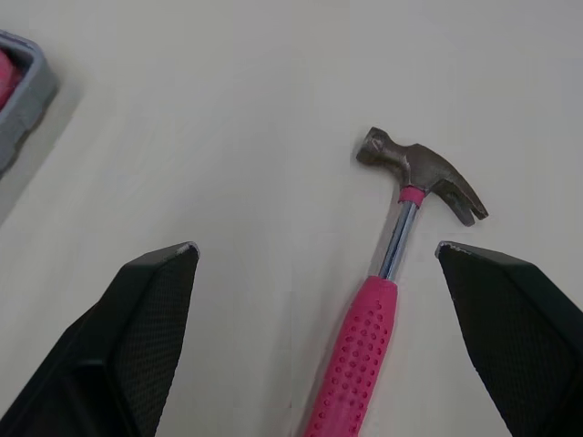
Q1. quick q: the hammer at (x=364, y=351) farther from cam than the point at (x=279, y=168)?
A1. No

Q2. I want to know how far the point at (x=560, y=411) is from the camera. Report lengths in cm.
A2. 5.9cm

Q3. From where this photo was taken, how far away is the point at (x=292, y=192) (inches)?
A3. 7.3in

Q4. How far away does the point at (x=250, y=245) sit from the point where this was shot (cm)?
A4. 17.4cm

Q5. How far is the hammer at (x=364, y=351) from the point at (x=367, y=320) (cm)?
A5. 1.3cm

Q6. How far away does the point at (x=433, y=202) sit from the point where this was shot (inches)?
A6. 7.5in

